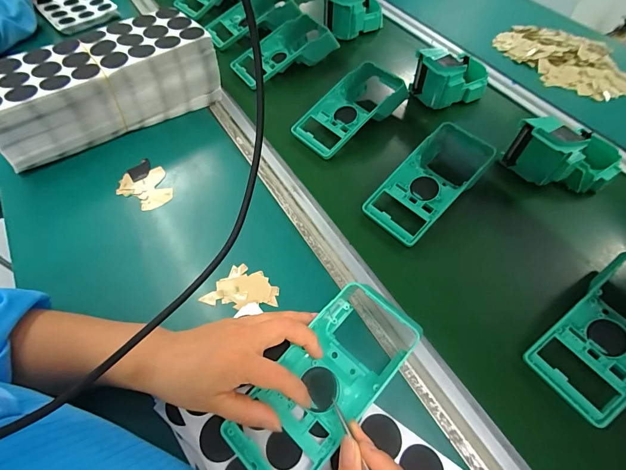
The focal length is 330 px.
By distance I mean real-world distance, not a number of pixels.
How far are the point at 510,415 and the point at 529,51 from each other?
62.8cm

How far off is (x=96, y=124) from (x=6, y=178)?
0.139m

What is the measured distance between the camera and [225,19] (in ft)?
2.178

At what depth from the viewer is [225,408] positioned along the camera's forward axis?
262mm

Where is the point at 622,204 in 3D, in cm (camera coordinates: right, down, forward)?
(41.1, -4.0, 44.2)

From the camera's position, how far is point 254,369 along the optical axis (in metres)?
0.261

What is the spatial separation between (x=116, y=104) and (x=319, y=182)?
0.298 m

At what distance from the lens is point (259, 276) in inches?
14.71

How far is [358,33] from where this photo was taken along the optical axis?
2.167 feet

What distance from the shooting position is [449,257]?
396 mm

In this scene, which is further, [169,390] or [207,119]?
[207,119]

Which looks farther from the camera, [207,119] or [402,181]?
[207,119]

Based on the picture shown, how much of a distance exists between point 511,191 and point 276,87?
41.2 centimetres

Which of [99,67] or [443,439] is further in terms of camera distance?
[99,67]

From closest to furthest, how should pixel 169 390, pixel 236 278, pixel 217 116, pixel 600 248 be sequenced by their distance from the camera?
pixel 169 390, pixel 236 278, pixel 600 248, pixel 217 116

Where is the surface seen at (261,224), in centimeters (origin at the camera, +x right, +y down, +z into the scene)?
(-6.4, -1.3, 41.5)

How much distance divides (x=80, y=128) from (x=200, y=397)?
39.8 cm

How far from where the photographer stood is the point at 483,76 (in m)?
0.546

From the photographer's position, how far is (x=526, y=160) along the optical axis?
0.457 meters

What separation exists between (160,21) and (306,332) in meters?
0.504

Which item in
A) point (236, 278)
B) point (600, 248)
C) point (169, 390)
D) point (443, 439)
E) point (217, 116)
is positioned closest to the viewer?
point (169, 390)

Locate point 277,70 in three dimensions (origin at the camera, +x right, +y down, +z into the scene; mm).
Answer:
(-61, -283, 574)

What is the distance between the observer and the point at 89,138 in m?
0.463
